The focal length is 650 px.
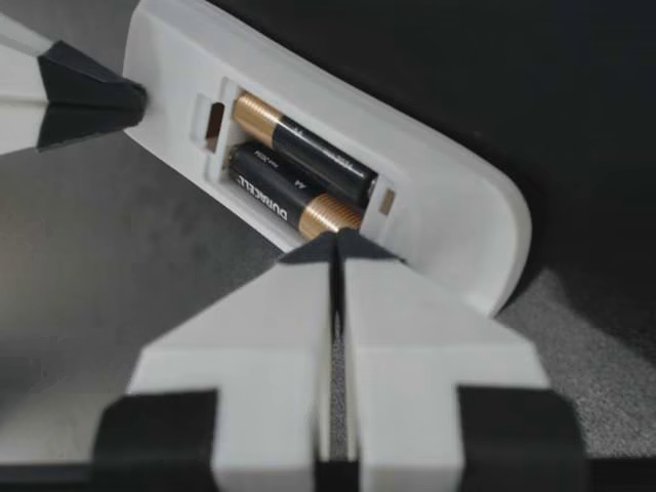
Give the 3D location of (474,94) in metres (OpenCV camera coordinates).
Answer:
(0.036, -0.039, 0.156)

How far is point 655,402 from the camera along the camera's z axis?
14.5 centimetres

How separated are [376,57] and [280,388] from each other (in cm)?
12.8

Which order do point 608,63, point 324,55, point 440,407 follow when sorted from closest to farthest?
1. point 440,407
2. point 608,63
3. point 324,55

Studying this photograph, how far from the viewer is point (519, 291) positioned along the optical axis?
0.161 metres

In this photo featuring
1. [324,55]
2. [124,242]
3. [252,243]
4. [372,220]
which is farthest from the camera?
[124,242]

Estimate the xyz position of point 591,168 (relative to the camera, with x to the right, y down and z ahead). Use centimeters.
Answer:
(5.8, -1.9, 14.2)

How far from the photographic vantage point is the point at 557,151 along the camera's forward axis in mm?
146

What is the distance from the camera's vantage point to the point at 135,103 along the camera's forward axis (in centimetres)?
19.3

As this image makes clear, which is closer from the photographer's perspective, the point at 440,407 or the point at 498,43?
the point at 440,407

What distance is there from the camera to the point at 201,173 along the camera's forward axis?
0.193m

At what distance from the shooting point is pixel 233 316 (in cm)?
8.0

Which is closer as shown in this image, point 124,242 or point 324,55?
point 324,55

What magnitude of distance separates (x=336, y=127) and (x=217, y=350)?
9.7cm

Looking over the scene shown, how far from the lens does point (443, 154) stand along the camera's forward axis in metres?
0.151

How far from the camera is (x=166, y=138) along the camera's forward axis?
0.653ft

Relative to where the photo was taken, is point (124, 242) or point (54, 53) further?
point (124, 242)

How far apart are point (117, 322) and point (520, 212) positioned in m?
0.203

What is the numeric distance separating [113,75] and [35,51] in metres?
0.022

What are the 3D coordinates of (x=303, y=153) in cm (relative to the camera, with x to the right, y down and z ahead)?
(-0.5, -2.6, 16.7)

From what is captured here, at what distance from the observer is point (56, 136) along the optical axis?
0.184 meters

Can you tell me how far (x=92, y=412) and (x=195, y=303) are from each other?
118mm

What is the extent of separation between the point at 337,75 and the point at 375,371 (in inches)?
5.19
